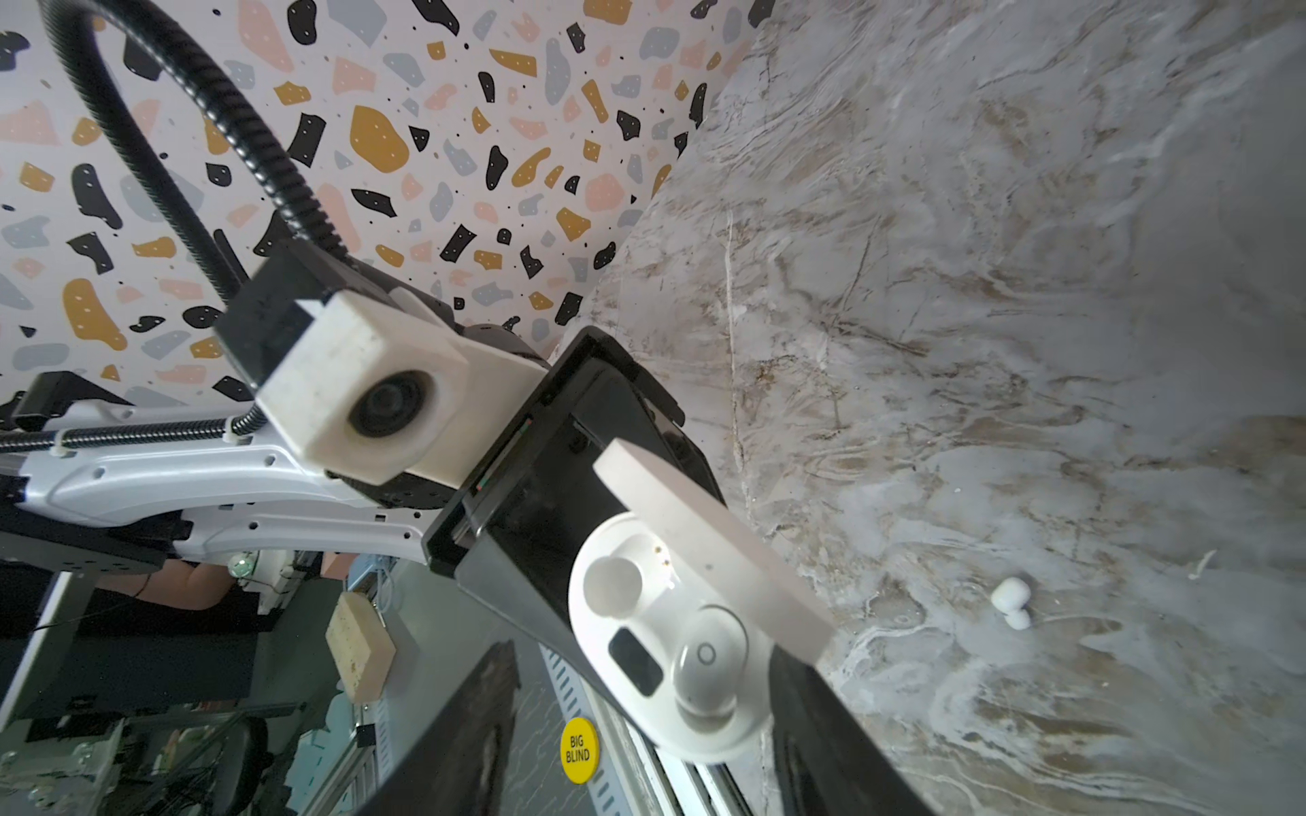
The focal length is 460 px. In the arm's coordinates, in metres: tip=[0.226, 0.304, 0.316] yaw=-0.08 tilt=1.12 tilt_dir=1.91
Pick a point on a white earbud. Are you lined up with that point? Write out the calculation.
White earbud: pixel (714, 653)
Going straight down, the gripper lands at: (680, 664)
Gap right in the picture ≈ 0.008 m
Gap up in the picture ≈ 0.003 m
Picture right, in the arm's axes = (cos(yaw), sin(yaw)) = (cos(-0.08), sin(-0.08)) = (0.997, -0.080)
Picture up, in the arm's axes = (-sin(yaw), cos(yaw)) = (0.080, 0.997)
Move = gap right · picture right + gap up · picture up = 0.008 · (0.997, -0.080) + 0.003 · (0.080, 0.997) = (0.008, 0.002) m
Goal = tip + move = (0.226, 0.304) + (0.008, 0.002) = (0.234, 0.306) m
Length of the move = √(0.008² + 0.002²) = 0.008 m
Lined up (within 0.02 m)? 0.008 < 0.02, so yes
